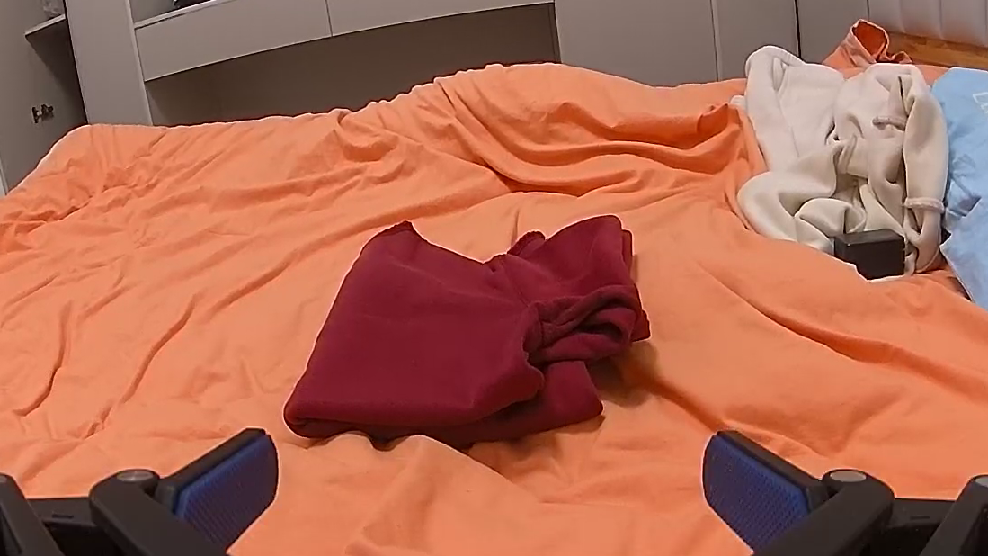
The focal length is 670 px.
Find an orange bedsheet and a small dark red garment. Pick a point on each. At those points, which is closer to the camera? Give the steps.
Orange bedsheet: at (136, 306), depth: about 74.5 cm
Small dark red garment: at (450, 347), depth: about 46.2 cm
Compare the depths: 46.2 < 74.5
Closer to the camera: small dark red garment
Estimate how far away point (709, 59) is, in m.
1.859
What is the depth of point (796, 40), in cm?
181.0
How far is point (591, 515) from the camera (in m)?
0.316
